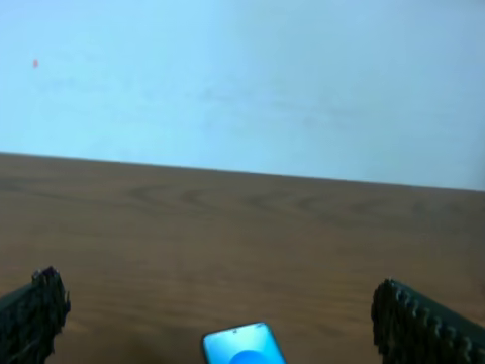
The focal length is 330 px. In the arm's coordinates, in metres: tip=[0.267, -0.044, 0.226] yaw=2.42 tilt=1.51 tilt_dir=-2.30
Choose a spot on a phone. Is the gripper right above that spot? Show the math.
Phone: pixel (238, 345)
Spot straight below the gripper: below the image
Gap right in the image ≈ 0.054 m
Gap up in the image ≈ 0.142 m
Image right, in the arm's axes = (cos(yaw), sin(yaw)) = (cos(2.42), sin(2.42)) = (-0.751, 0.661)
Image up, in the arm's axes = (-sin(yaw), cos(yaw)) = (-0.661, -0.751)
Move = gap right · image right + gap up · image up = 0.054 · (-0.751, 0.661) + 0.142 · (-0.661, -0.751) = (-0.134, -0.071) m
Goal = tip + move = (0.267, -0.044) + (-0.134, -0.071) = (0.133, -0.115) m
Length of the move = √((-0.134)² + (-0.071)²) = 0.152 m
Lined up (within 0.02 m)? 0.152 ≥ 0.02, so no
